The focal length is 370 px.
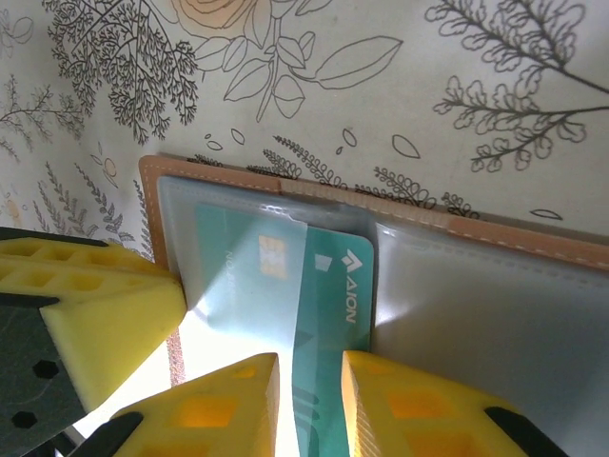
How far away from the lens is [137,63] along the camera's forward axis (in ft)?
0.384

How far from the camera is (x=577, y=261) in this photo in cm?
6.7

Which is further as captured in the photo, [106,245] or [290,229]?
[106,245]

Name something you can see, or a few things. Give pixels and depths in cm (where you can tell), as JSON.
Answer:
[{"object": "clear pocket", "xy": [238, 276]}, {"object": "teal card", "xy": [328, 286], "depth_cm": 9.6}]

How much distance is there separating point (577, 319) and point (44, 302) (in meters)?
0.122

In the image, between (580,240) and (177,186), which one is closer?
(580,240)

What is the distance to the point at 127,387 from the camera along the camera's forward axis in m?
0.209

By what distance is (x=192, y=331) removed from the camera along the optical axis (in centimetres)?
14.3

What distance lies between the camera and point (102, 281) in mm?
113

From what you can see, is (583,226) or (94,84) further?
(94,84)

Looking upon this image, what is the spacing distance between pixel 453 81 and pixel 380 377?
0.060 m

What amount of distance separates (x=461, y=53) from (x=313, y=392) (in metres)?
0.095

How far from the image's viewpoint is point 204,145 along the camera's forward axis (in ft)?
0.367

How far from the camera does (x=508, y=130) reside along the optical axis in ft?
0.219

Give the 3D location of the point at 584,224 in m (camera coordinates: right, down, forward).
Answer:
(0.049, -0.001, 0.065)

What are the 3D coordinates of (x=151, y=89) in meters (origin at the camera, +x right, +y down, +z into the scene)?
(-0.049, -0.044, 0.117)

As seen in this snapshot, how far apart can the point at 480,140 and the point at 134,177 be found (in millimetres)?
119

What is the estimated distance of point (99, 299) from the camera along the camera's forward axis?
0.336 feet
